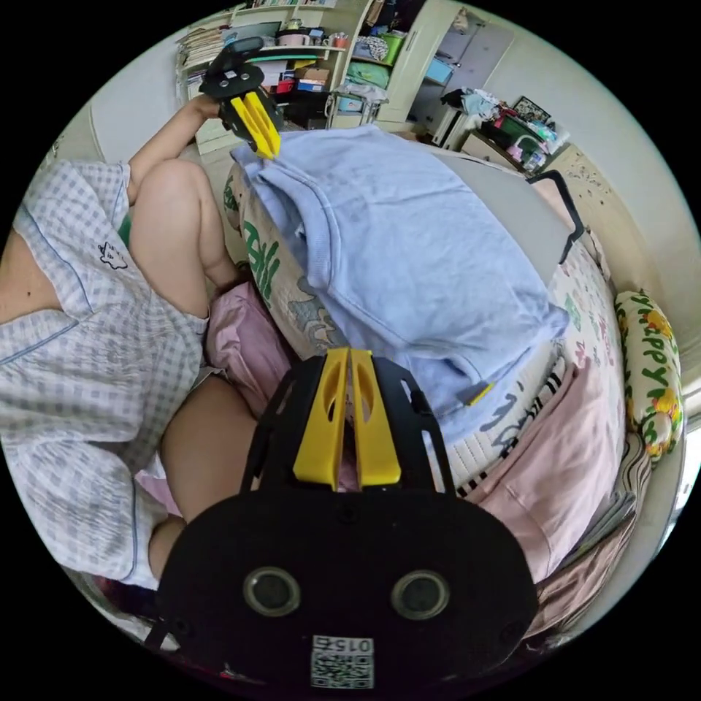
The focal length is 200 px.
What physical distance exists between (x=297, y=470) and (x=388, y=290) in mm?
207

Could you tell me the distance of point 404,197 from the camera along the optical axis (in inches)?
9.85

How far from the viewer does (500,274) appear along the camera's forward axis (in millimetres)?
267

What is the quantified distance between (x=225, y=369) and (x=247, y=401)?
99mm

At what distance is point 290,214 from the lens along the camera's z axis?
8.96 inches

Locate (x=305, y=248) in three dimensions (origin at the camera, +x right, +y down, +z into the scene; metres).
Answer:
(-0.053, -0.125, 0.222)

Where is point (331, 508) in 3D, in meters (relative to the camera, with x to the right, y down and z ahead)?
(-0.005, 0.041, 0.045)

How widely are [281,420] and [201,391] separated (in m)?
0.339

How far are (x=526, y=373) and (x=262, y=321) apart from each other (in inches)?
23.24

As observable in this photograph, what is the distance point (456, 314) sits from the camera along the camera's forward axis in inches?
9.17

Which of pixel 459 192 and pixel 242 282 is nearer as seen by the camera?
pixel 459 192

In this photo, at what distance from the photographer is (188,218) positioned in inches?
10.30

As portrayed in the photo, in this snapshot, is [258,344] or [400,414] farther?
[258,344]

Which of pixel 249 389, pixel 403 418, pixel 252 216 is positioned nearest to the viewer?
pixel 403 418

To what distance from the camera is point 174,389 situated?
9.11 inches

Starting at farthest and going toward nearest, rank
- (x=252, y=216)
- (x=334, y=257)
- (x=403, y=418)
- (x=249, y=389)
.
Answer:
(x=249, y=389)
(x=252, y=216)
(x=334, y=257)
(x=403, y=418)

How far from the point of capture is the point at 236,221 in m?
0.405

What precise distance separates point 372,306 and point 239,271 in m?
0.538

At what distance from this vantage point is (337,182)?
23.1 cm

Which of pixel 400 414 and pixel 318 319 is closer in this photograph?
pixel 400 414

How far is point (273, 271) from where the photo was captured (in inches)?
11.76

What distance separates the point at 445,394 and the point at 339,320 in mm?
142

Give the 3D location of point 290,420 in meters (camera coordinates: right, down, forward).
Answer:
(-0.023, 0.026, 0.075)
